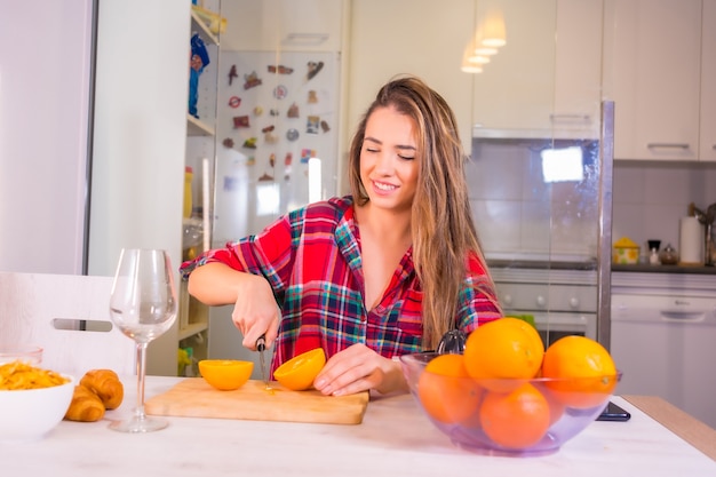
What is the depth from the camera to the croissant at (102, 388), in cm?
93.0
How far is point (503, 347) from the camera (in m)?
0.733
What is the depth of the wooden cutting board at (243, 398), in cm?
92.0
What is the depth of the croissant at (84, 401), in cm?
86.4
